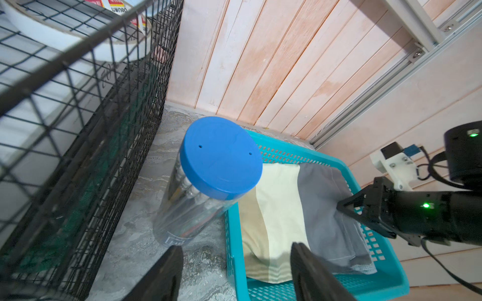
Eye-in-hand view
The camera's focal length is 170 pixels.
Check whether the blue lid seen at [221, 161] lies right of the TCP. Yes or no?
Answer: No.
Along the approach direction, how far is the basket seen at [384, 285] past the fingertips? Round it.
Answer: 10 cm.
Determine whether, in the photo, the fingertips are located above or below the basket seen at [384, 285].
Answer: Above.
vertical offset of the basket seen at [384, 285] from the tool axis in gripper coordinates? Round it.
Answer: Down: 23 cm.
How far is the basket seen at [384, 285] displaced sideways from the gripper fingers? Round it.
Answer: Right: 25 cm.
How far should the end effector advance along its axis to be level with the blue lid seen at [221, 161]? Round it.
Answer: 5 cm.
